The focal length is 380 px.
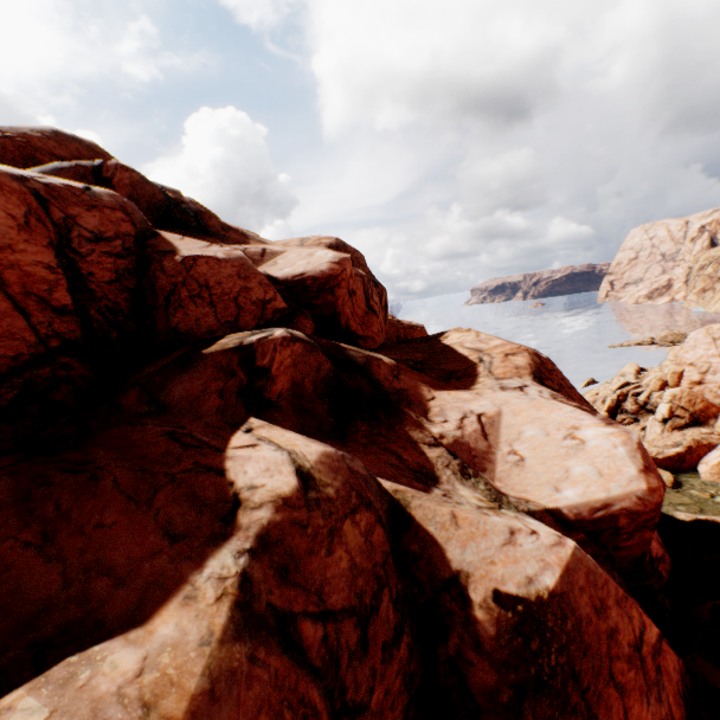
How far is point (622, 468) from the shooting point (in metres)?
11.7

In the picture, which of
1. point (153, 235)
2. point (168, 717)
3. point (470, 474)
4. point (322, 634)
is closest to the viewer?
point (168, 717)

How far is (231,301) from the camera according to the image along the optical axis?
15.5 metres

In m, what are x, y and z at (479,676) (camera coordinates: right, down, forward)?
(2.33, 6.19, 7.26)

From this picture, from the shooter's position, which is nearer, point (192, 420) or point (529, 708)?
point (529, 708)

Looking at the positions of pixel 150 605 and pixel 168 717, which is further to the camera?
pixel 150 605

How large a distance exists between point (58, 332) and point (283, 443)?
9532 millimetres

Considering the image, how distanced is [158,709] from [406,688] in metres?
5.01

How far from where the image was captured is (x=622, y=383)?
4109cm

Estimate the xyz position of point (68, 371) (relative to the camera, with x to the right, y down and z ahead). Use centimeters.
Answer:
(-989, 39, 1301)

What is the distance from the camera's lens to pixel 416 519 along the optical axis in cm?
901

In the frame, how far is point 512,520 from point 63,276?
16.0 m

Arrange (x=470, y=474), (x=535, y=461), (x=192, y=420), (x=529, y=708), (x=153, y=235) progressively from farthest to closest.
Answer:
(x=153, y=235) → (x=535, y=461) → (x=470, y=474) → (x=192, y=420) → (x=529, y=708)

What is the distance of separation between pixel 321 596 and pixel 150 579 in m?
2.82

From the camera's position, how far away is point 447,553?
8.42 metres

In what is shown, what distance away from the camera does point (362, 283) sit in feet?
78.8

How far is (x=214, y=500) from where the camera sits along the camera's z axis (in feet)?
23.1

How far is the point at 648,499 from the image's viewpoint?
1101cm

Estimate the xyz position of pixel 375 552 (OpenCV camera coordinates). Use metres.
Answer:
(0.34, 4.01, 7.83)

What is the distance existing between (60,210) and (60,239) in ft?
4.20

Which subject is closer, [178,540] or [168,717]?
[168,717]

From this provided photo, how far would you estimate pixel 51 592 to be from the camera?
5.07 meters

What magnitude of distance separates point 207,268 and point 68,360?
5825 mm
